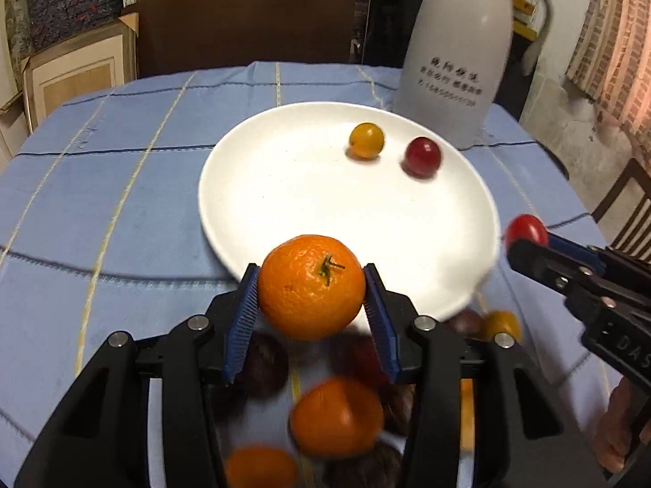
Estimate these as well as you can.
Tallying items from right to left across the image, does the orange at column 310, row 285 get tallied before the white jug?

no

Pushing the white jug from its right side in the image, would it travel toward the middle or the edge of the photo?

the middle

Would a depth camera at this viewpoint give the white jug a greater depth reading than the orange at column 310, row 285?

yes

Suppose one were moved onto the camera's line of sight to the other, both keeping their distances. Which of the white jug or the orange at column 310, row 285 would do the blocking?

the orange

